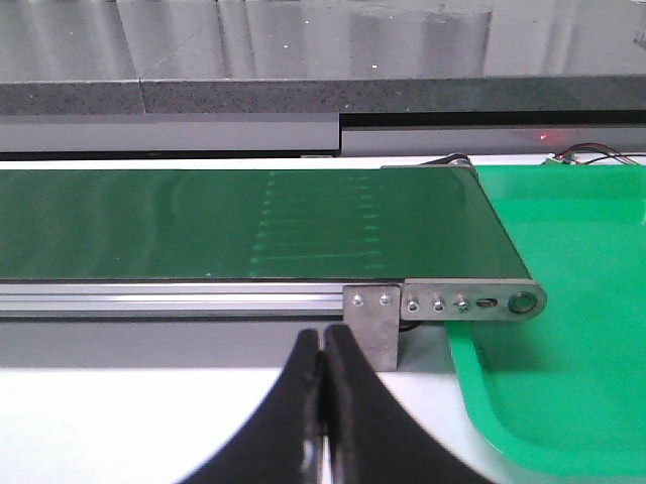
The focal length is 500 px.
The distance between the lens and the spot at <225, 187> is 0.385 m.
The spot at <268, 354> sits 0.330 m from the camera.
Measured from the camera, the spot at <336, 187> is 0.382 m away.
The depth of the spot at <312, 296> is 0.289 m.
From the viewpoint of this photo, the spot at <597, 199> is 0.486 m away.
Seen from the camera, the spot at <25, 251> lies at a depth of 0.314 m.
